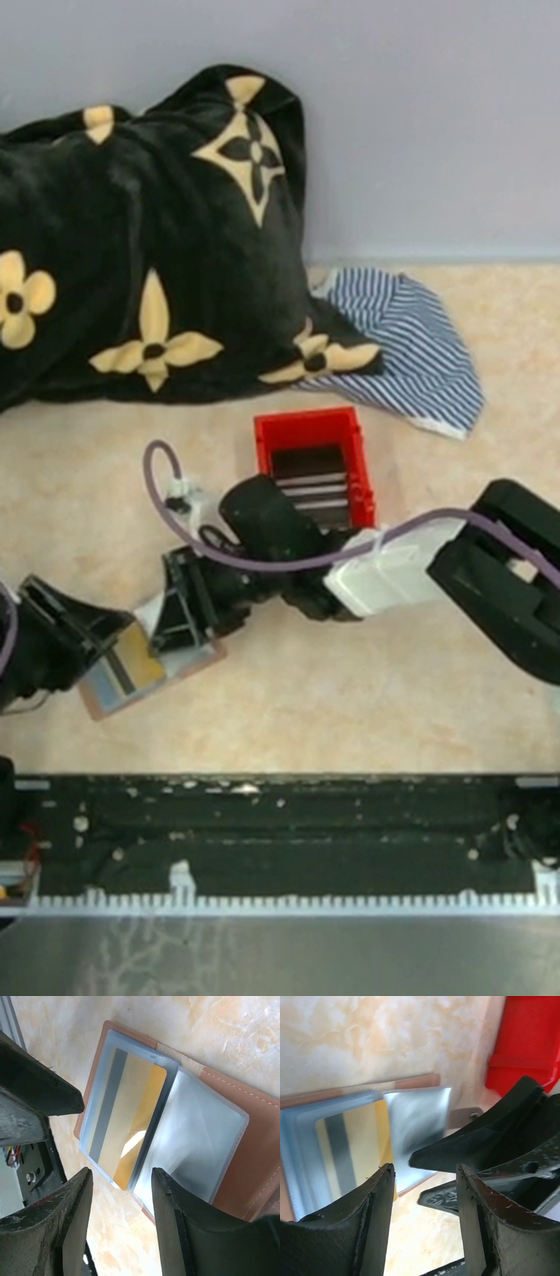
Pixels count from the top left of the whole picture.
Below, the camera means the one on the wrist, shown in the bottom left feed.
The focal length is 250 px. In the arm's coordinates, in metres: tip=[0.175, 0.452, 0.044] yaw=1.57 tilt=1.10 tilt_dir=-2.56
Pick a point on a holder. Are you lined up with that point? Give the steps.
Holder: pixel (266, 1136)
Spot straight below the gripper: (145, 1169)
Gap right in the picture ≈ 0.069 m
Gap up in the picture ≈ 0.022 m
Picture right, in the arm's axes = (cos(yaw), sin(yaw)) = (cos(1.57), sin(1.57)) = (0.001, 1.000)
Picture up, in the arm's axes = (-sin(yaw), cos(yaw)) = (-1.000, 0.001)
Move = gap right × picture right + gap up × picture up = 0.069 × (0.001, 1.000) + 0.022 × (-1.000, 0.001) = (-0.022, 0.069) m
Target = tip + move = (0.175, 0.452) + (-0.022, 0.069) = (0.153, 0.521) m
Length of the move = √((-0.022)² + 0.069²) = 0.072 m
Lined up (within 0.02 m)? 0.072 ≥ 0.02, so no
